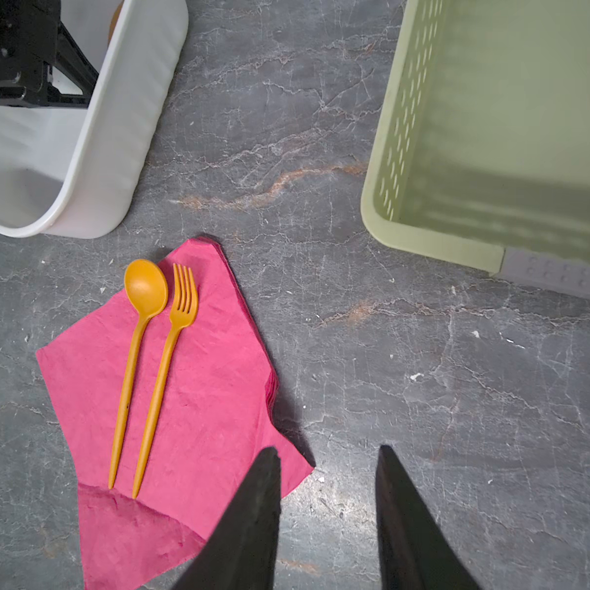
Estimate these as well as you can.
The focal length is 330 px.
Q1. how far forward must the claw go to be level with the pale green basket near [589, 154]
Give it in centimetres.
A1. 15.6 cm

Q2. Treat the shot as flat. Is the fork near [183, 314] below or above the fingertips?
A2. Above

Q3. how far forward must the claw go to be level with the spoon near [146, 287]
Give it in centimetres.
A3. 17.2 cm

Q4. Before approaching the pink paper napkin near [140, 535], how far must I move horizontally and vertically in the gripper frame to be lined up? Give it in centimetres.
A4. 13.9 cm to the left and 18.6 cm down

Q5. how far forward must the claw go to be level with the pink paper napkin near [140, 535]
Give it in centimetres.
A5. 8.3 cm

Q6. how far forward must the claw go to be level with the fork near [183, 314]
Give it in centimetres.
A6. 16.6 cm

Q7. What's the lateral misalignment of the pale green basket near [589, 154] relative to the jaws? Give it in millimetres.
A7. 168 mm to the right

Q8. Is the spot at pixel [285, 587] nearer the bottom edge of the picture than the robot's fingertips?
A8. Yes

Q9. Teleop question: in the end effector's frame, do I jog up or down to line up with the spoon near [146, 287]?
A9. Down

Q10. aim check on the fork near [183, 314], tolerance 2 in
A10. No

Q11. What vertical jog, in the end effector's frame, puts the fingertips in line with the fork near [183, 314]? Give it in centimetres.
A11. 5.3 cm down

